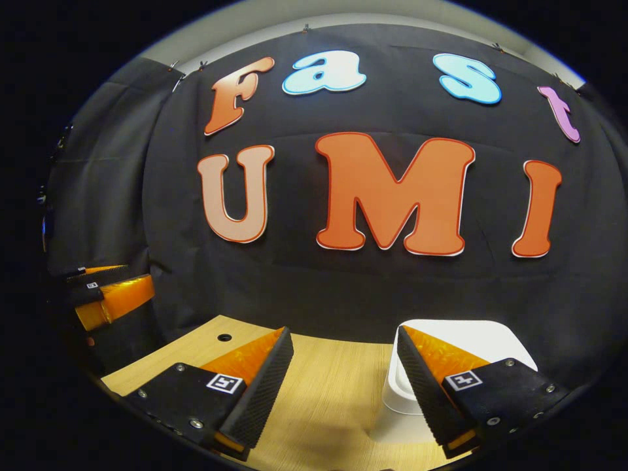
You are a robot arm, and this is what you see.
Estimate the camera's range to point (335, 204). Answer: 44.0 centimeters
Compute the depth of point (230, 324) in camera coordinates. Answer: 64.0 centimeters
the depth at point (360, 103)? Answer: 37.1 centimeters
